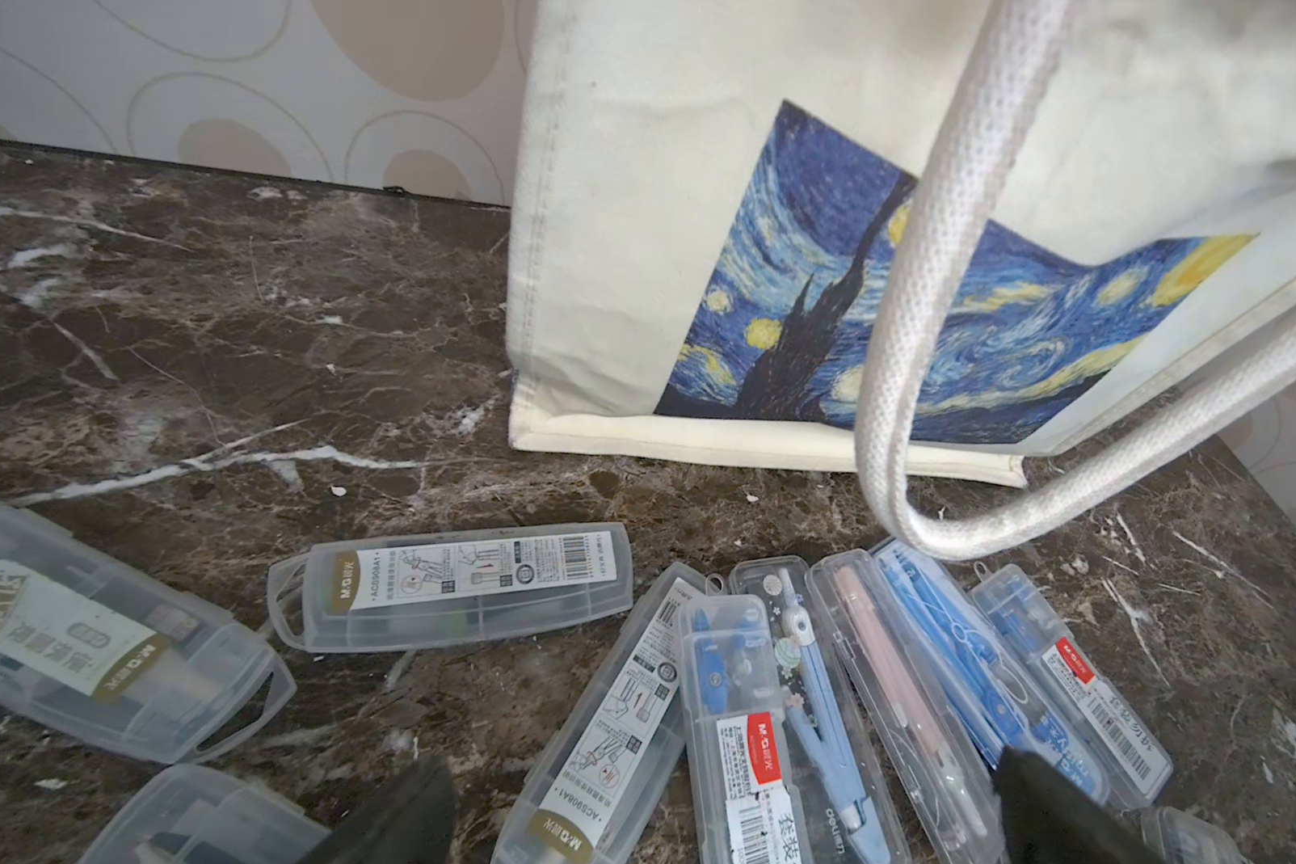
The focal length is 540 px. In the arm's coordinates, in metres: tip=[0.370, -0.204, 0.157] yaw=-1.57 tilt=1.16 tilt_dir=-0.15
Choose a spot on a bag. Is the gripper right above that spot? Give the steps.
Bag: at (1255, 132)
Where the gripper would land: (605, 859)
Offset right in the picture ≈ 0.122 m
Offset up in the picture ≈ 0.139 m
Picture right, in the arm's axes = (cos(yaw), sin(yaw)) = (cos(-1.57), sin(-1.57)) = (0.001, -1.000)
Picture up, in the arm's axes = (-sin(yaw), cos(yaw)) = (1.000, 0.001)
Move = offset right × picture right + offset up × picture up = 0.122 × (0.001, -1.000) + 0.139 × (1.000, 0.001) = (0.139, -0.122) m
Target = tip + move = (0.370, -0.204) + (0.139, -0.122) = (0.509, -0.326) m
Distance to move = √(0.139² + (-0.122)²) = 0.185 m
Lined up (within 0.02 m)? 0.185 ≥ 0.02, so no
